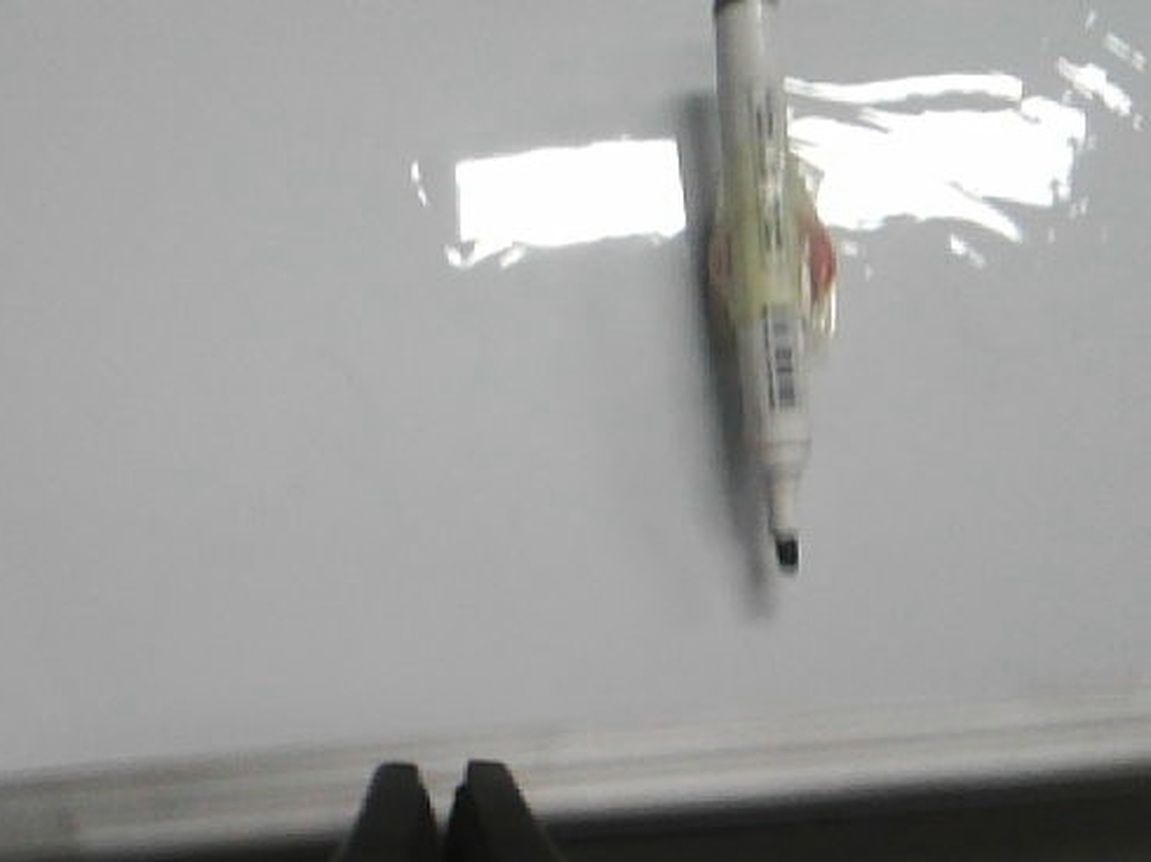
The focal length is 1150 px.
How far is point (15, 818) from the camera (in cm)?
25.9
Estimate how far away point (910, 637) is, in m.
0.27
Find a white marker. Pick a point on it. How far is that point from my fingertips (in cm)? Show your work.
Where the fingertips would meet: at (434, 845), depth: about 11.6 cm
White marker: at (773, 252), depth: about 26.8 cm
Forward = object depth - fingertip depth = 26.8 - 11.6 = 15.2 cm
Right of the fingertips: about 7.8 cm
Down from the fingertips: about -9.4 cm
Distance = sqrt(forward^2 + right^2 + down^2) = sqrt(15.2^2 + 7.8^2 + (-9.4)^2) = 19.5 cm
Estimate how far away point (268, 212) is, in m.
0.30
